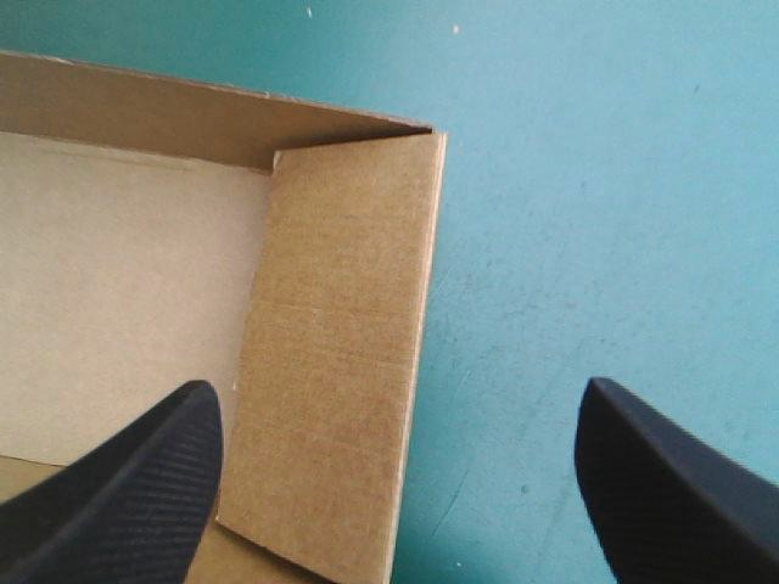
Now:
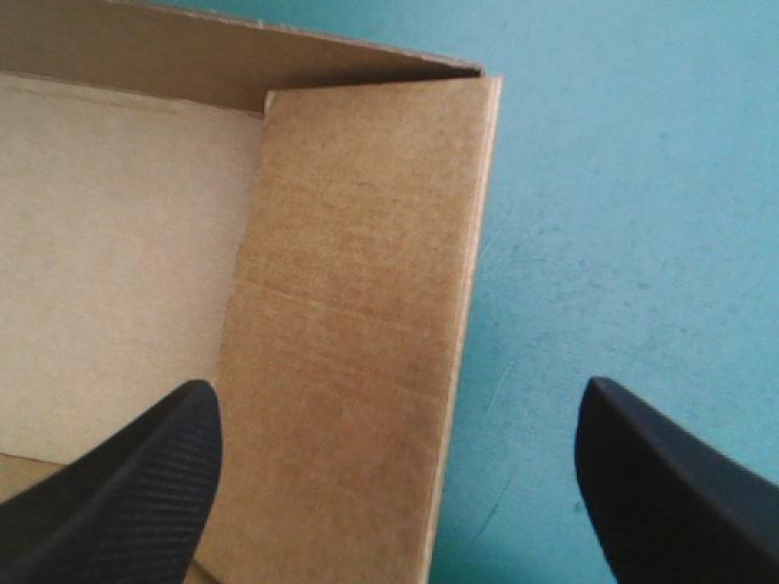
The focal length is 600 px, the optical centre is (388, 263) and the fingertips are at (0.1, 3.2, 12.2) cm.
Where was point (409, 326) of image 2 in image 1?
[384, 317]
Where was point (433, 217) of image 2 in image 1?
[400, 236]
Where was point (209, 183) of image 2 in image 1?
[216, 228]
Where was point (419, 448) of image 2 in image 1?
[393, 403]
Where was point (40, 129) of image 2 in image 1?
[73, 185]
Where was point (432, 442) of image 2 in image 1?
[402, 397]
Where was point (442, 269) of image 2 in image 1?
[407, 273]
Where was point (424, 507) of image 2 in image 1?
[397, 444]
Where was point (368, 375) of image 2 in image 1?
[355, 357]
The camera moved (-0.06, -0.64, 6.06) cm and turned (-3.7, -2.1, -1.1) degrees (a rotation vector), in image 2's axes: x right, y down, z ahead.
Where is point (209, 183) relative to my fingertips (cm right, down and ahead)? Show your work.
In image 1: (216, 228)
Lens distortion: small
Without the rotation = (216, 228) rotated by (3.7, 2.1, 1.1) degrees = (240, 186)
Parallax in x = 240 - 209 = 31 px
Pixels from centre = 240 - 388 = -148 px
Depth = (focal length * move right - pixels from centre * move ahead) / parallax = (600 * (-0.06) - (-148) * 6.06) / 31 = (-36 - (-896.88)) / 31 = 860.88 / 31 = 27.8 cm
Right of the camera = (x - centre x) * depth / focal length = (209 - 388) * 27.8 / 600 = -8.3 cm
Down from the camera = (y - centre y) * depth / focal length = (183 - 263) * 27.8 / 600 = -3.7 cm
From the fingertips = (right, down, depth) - fingertips = (-8.3, -3.7, 27.8) - (0.1, 3.2, 12.2) = (-8.4, -6.9, 15.6) cm
Between the fingers? no
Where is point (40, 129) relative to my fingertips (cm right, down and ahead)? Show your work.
In image 1: (73, 185)
Lens distortion: small
Without the rotation = (73, 185) rotated by (3.7, 2.1, 1.1) degrees = (99, 141)
Parallax in x = 99 - 40 = 59 px
Pixels from centre = 99 - 388 = -289 px
Depth = (focal length * move right - pixels from centre * move ahead) / parallax = (600 * (-0.06) - (-289) * 6.06) / 59 = (-36 - (-1751.34)) / 59 = 1715.34 / 59 = 29.1 cm
Right of the camera: about -16.7 cm
Down from the camera: about -6.4 cm
From the fingertips = (right, down, depth) - fingertips = (-16.7, -6.4, 29.1) - (0.1, 3.2, 12.2) = (-16.8, -9.6, 16.9) cm
Between the fingers? no
